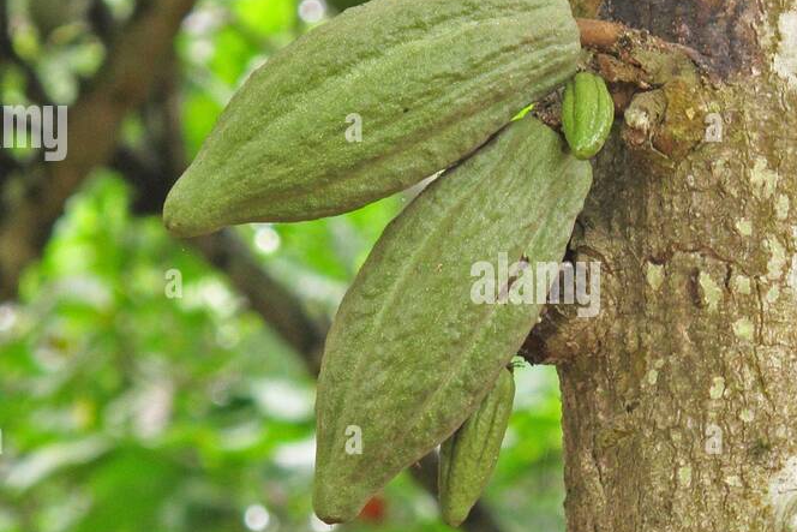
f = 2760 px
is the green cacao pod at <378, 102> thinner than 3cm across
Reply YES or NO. NO
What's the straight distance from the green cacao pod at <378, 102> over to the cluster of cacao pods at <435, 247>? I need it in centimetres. Looks like 5.8cm.
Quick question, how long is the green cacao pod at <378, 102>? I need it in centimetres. That's around 17.0cm.
